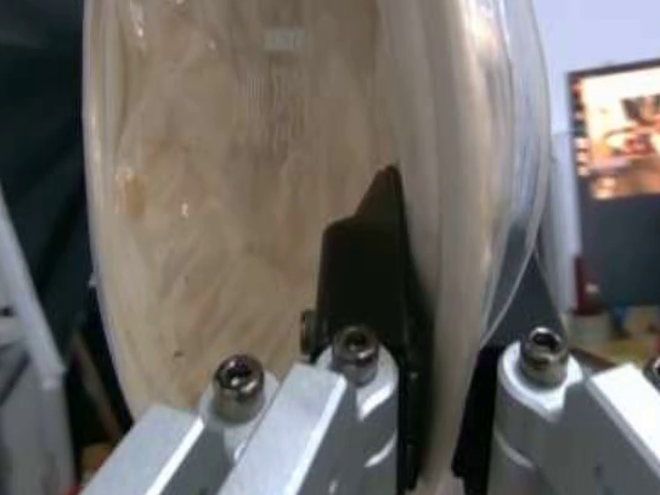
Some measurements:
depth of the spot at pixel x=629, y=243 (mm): 1104
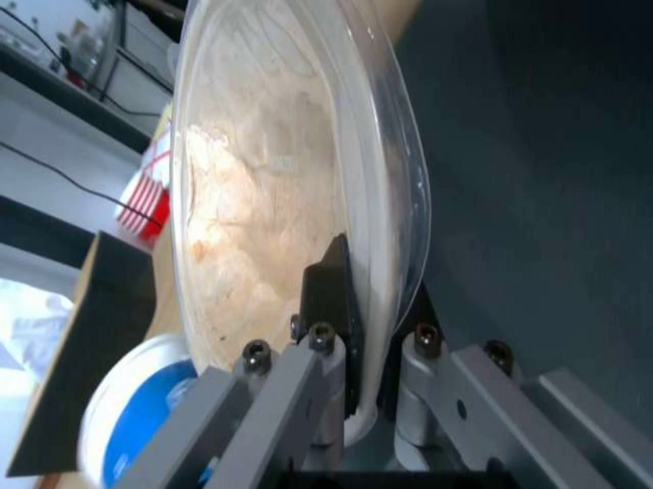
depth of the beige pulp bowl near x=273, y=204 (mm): 176
